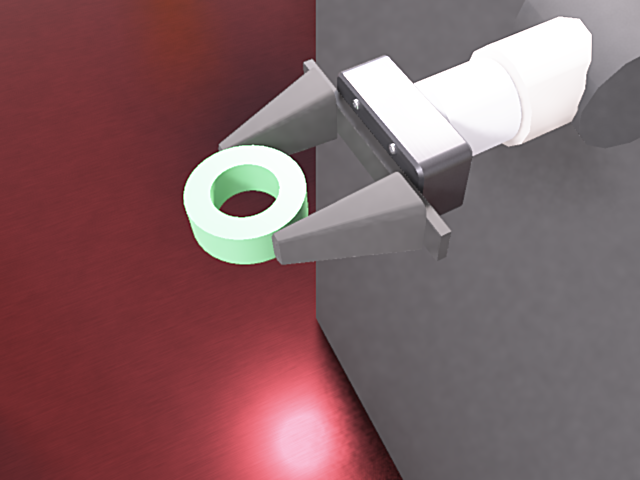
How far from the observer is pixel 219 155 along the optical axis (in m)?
0.322

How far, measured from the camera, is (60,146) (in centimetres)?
185.1

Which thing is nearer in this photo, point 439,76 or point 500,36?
point 439,76

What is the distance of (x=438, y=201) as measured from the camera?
31.8 cm

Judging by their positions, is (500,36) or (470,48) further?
(470,48)

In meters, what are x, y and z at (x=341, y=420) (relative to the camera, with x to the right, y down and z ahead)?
(0.044, 0.373, 1.402)

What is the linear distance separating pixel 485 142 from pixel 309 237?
0.106 meters

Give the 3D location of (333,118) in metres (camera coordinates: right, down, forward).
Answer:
(0.007, -0.062, 0.344)

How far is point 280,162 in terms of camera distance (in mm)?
318

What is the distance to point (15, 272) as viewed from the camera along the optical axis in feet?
5.285

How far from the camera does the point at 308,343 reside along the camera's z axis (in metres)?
1.505

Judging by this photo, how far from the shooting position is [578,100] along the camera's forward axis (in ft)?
1.114

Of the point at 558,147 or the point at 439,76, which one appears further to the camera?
the point at 558,147

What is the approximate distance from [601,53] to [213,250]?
21.0cm

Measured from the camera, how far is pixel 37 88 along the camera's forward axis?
1986mm

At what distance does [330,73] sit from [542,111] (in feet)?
2.012

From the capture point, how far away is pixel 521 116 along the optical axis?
33.8 centimetres

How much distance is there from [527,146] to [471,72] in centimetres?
25.1

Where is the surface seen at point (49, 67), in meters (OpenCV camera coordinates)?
(-0.815, -0.519, 2.041)

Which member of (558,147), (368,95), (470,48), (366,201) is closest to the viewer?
(366,201)

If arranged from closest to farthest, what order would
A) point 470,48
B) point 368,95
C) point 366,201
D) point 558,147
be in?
point 366,201, point 368,95, point 558,147, point 470,48

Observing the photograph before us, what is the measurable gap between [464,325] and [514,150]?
0.286m

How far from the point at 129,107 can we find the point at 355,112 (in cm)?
173.1
